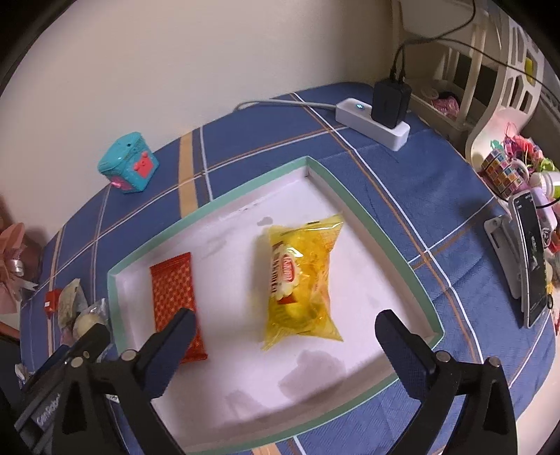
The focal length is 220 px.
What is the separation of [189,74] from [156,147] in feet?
0.543

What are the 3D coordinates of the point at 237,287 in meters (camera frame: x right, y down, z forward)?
(-0.045, 0.041, 0.205)

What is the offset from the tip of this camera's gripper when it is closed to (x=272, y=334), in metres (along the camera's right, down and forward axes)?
(-0.010, 0.033, 0.031)

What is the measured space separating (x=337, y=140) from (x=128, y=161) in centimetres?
32.2

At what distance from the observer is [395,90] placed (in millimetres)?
187

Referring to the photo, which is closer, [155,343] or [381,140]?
[155,343]

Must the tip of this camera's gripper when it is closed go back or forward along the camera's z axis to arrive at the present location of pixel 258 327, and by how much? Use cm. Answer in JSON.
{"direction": "forward", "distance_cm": 5.7}

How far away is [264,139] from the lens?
0.299 m

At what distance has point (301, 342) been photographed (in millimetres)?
175

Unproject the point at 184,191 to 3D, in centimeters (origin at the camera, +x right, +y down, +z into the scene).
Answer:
(-14.1, -7.7, 27.6)

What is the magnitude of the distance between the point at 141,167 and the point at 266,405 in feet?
1.232

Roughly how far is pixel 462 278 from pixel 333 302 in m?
0.149

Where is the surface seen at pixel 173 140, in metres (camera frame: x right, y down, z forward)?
(-0.224, -0.216, 0.360)

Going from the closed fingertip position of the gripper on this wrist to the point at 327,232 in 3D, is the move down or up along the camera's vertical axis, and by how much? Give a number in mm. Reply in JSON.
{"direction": "up", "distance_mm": 47}

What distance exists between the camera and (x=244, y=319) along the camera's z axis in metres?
0.191

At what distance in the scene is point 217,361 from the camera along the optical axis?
0.176 m

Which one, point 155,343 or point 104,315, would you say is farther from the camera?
point 104,315

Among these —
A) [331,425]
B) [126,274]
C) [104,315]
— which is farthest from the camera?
[126,274]

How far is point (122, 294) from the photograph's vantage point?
0.702ft

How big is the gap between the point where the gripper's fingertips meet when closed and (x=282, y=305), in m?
0.021

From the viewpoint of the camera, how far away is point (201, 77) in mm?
280

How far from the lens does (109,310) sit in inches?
7.75

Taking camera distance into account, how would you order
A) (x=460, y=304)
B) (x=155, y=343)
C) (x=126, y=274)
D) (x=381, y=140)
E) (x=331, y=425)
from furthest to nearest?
(x=381, y=140) → (x=126, y=274) → (x=460, y=304) → (x=331, y=425) → (x=155, y=343)

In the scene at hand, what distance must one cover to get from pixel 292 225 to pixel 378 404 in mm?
200

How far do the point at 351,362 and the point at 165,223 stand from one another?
27.2cm

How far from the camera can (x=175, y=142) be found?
35.3 centimetres

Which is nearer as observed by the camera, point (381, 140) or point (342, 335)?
point (342, 335)
